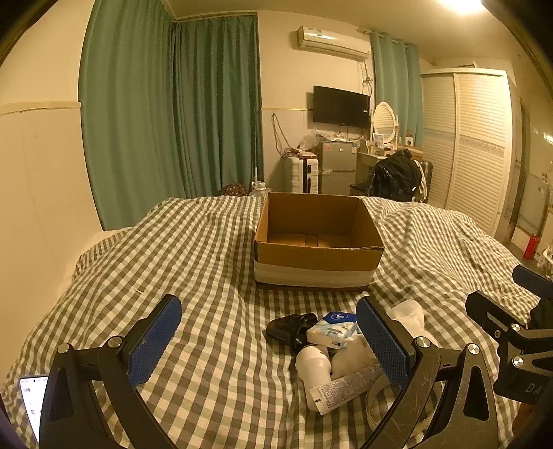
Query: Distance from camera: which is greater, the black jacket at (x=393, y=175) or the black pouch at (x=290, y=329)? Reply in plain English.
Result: Of the black jacket at (x=393, y=175) and the black pouch at (x=290, y=329), the one with the larger depth is the black jacket.
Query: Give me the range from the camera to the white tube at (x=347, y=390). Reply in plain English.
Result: The white tube at (x=347, y=390) is at a depth of 15.3 centimeters.
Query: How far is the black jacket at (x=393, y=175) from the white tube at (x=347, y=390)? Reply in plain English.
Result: In the real scene, the black jacket at (x=393, y=175) and the white tube at (x=347, y=390) are separated by 151.9 centimeters, point to point.
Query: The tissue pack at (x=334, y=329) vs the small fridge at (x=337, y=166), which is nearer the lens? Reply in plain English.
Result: In the depth comparison of the tissue pack at (x=334, y=329) and the small fridge at (x=337, y=166), the closer one is the tissue pack.
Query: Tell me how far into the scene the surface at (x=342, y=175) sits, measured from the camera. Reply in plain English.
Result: From where the picture was taken, the surface at (x=342, y=175) is about 201.4 centimeters away.
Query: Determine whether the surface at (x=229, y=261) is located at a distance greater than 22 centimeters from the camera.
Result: yes
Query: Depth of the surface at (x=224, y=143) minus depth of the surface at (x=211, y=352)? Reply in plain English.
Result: The depth of the surface at (x=224, y=143) minus the depth of the surface at (x=211, y=352) comes out to 200.2 centimeters.
